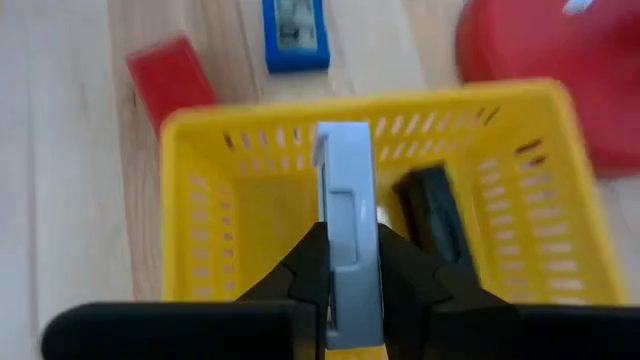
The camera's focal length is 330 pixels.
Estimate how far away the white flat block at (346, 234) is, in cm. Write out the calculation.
Physical size ≈ 1.4 cm
Edge pixels: (327, 236), (377, 233)
Apparent size = sqrt((377 - 327)^2 + (236 - 233)^2) = 50 px
Depth = focal length * physical size / apparent size = 330 * 1.4 / 50 = 9.2 cm
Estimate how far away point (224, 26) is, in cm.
19.3
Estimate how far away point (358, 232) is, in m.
0.087
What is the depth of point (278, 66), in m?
0.178
